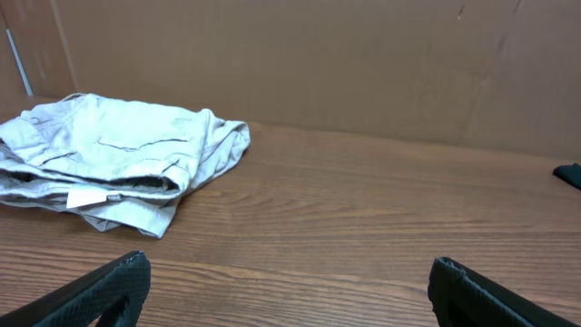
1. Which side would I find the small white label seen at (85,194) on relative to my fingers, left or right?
left
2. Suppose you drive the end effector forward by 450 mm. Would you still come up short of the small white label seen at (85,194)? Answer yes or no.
no
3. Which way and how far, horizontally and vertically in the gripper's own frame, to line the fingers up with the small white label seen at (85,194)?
left by 209 mm and down by 87 mm
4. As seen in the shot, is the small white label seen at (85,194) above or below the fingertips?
above
